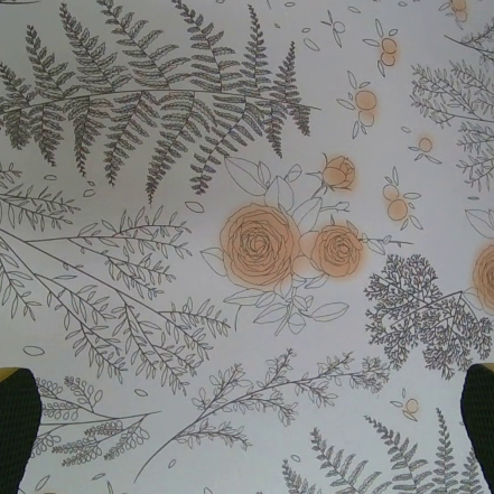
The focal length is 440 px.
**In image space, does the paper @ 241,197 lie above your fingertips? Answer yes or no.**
yes

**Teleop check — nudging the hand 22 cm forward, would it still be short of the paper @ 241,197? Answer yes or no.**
no

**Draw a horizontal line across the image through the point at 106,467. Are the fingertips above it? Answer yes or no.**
yes

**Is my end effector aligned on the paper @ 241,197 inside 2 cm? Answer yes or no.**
yes

